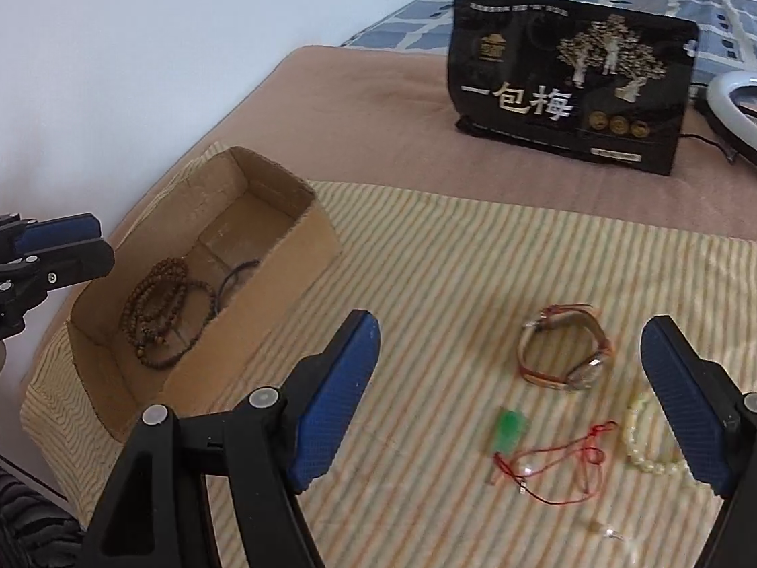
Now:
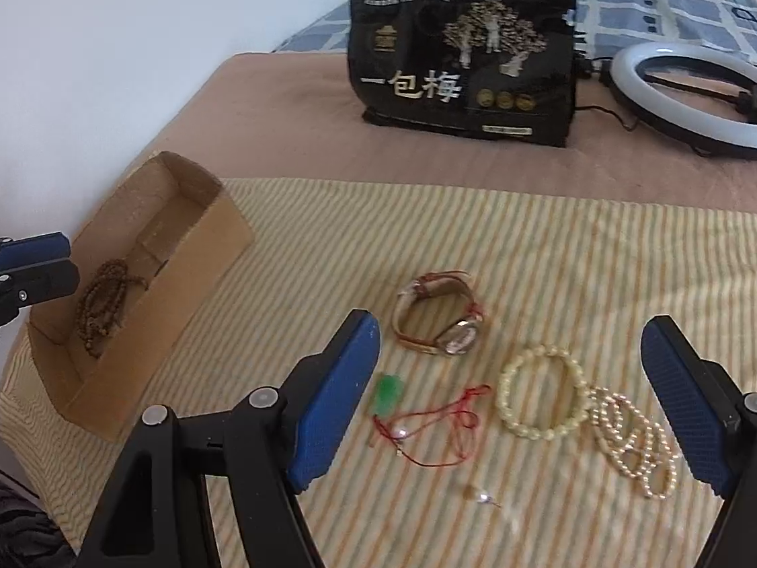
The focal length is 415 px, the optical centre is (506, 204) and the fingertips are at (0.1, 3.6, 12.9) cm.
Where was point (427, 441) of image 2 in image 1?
[552, 479]
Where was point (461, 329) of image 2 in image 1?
[593, 366]
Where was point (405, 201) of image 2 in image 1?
[515, 223]
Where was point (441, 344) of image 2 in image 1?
[571, 381]
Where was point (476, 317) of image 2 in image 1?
[608, 354]
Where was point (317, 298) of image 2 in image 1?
[424, 322]
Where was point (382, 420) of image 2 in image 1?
[504, 458]
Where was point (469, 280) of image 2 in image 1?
[595, 314]
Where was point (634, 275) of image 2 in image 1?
[746, 313]
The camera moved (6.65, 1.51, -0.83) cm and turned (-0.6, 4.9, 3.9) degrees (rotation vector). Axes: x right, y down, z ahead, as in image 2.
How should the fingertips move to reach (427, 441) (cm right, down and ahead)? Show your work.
Match in image 1: (552, 479)
Lens distortion: too large to triangulate
Depth by eye ≈ 21.4 cm
Right of the camera ≈ -4.7 cm
Down from the camera ≈ 14.1 cm
Offset = (right, down, depth) - fingertips = (-4.7, 14.1, 21.4) - (0.1, 3.6, 12.9) = (-4.8, 10.5, 8.5) cm
Would the fingertips close on that exact spot? no
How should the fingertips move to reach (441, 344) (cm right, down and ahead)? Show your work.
Match in image 1: (571, 381)
Lens distortion: too large to triangulate
Depth by eye ≈ 24.1 cm
Right of the camera ≈ -4.0 cm
Down from the camera ≈ 8.6 cm
Offset = (right, down, depth) - fingertips = (-4.0, 8.6, 24.1) - (0.1, 3.6, 12.9) = (-4.1, 5.0, 11.2) cm
Would the fingertips close on that exact spot? no
